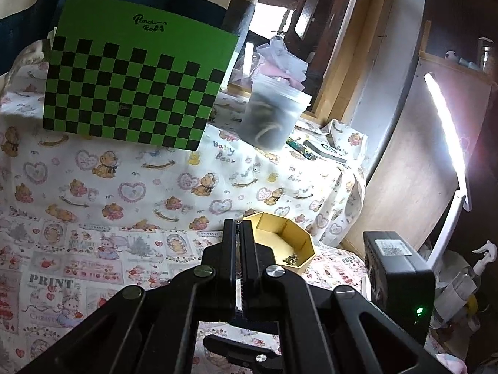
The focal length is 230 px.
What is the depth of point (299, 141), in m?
0.467
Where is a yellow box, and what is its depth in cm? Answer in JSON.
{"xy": [277, 233], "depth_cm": 39.2}
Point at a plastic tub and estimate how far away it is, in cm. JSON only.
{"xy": [275, 105], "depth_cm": 30.6}
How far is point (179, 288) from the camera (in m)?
0.068
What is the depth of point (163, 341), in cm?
4.4
